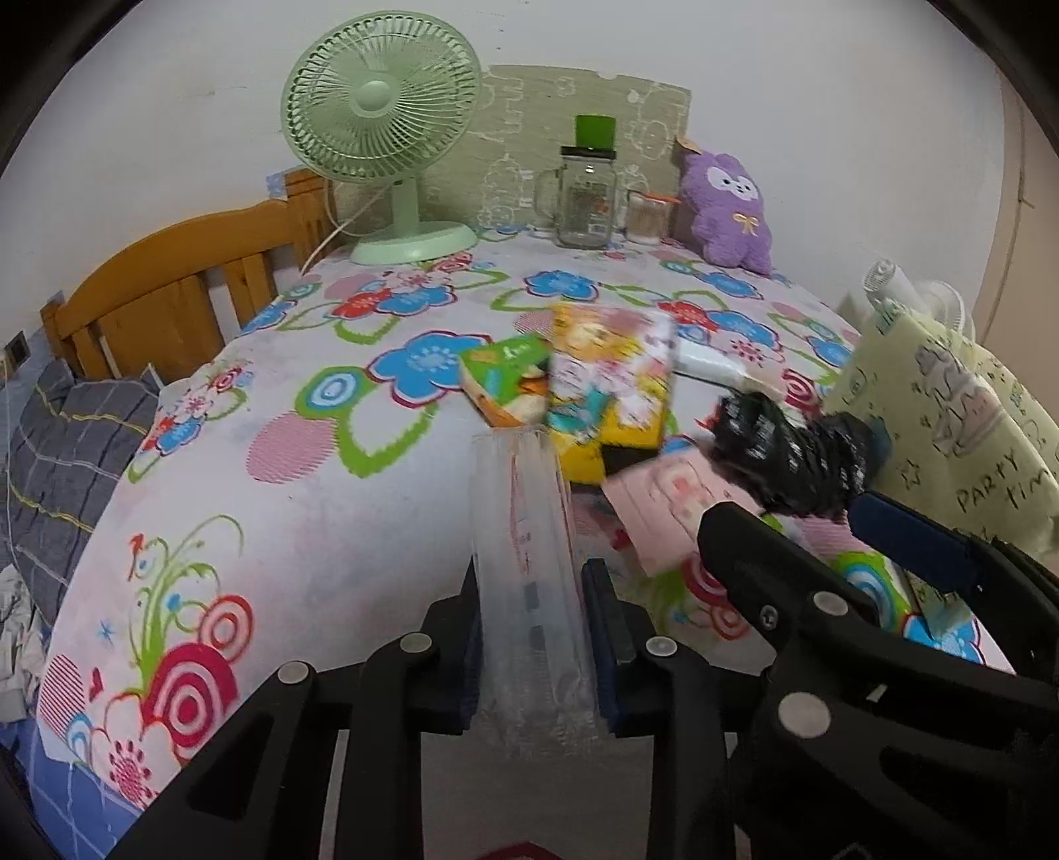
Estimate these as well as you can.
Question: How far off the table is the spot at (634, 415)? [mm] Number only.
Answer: 39

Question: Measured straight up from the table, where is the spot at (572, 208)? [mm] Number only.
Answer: 56

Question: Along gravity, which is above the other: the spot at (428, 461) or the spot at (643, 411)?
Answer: spot at (643, 411)

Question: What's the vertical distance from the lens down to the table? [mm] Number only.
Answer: 135

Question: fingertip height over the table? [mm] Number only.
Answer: 19

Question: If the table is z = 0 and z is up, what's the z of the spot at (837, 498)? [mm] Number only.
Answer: 15

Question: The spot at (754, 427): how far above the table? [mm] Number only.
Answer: 39

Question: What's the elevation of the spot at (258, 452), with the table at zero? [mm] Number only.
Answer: 0

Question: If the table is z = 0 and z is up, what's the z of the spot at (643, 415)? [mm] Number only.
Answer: 39

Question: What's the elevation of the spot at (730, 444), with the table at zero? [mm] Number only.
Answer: 32

